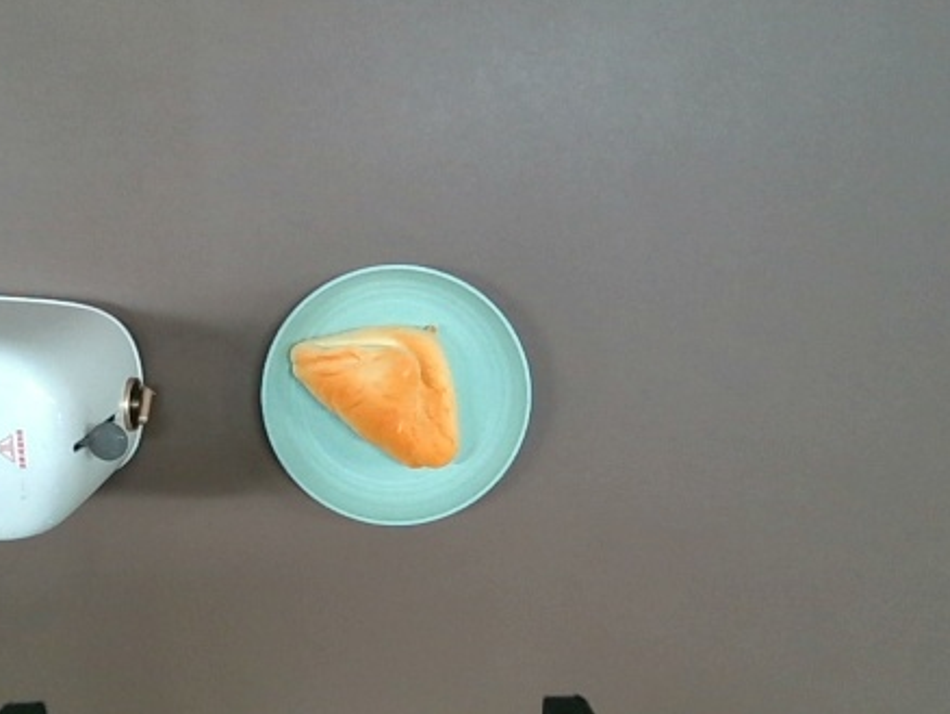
Suppose you trimmed away the right half of the picture. Would most of the toaster near (35, 380) remain?
yes
Compared with panning left, does panning the camera right carry less or more chance of the toaster near (35, 380) blocking the middle of the view?
less
